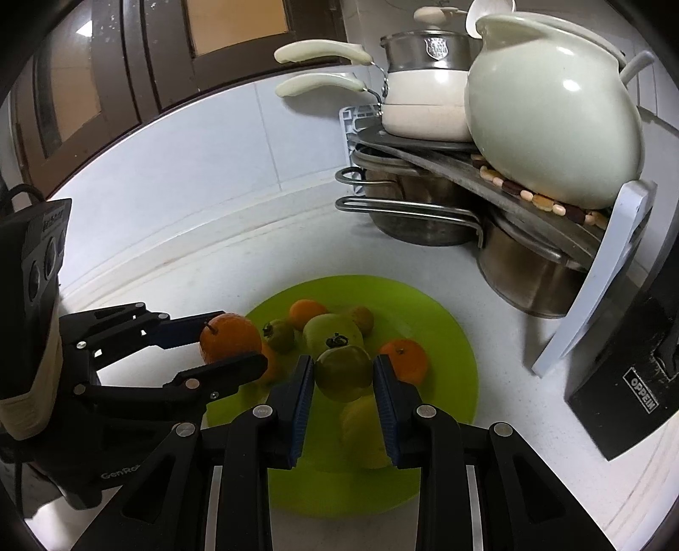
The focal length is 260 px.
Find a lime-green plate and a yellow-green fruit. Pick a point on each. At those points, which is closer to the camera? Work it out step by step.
Lime-green plate: at (324, 485), depth ≈ 13.7 cm
Yellow-green fruit: at (321, 328), depth ≈ 18.8 cm
Compare the depths: 13.7 < 18.8
Closer to the camera: lime-green plate
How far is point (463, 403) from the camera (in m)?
0.159
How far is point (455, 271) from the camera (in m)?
0.285
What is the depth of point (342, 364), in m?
0.115
